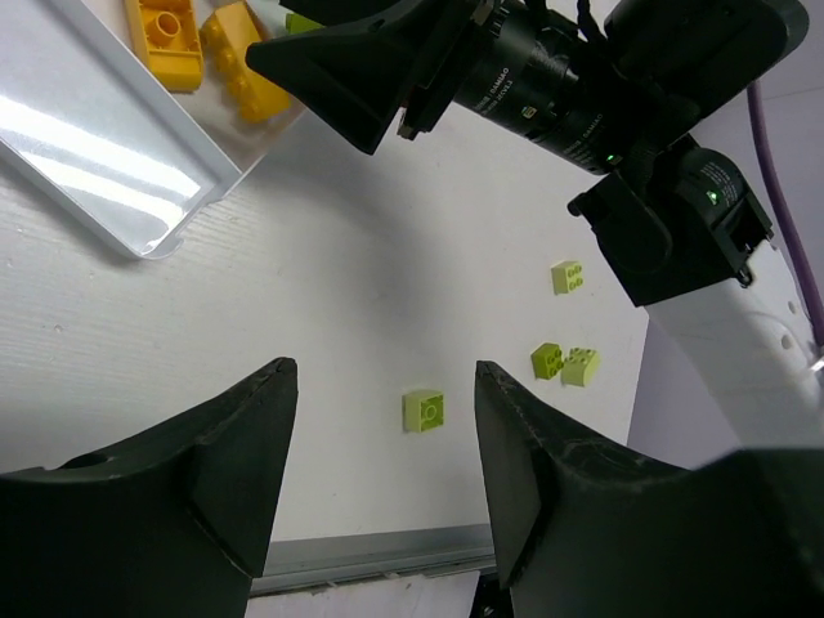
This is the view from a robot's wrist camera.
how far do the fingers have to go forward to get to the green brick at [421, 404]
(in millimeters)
144 mm
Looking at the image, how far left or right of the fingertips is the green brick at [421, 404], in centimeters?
2.2 cm to the right
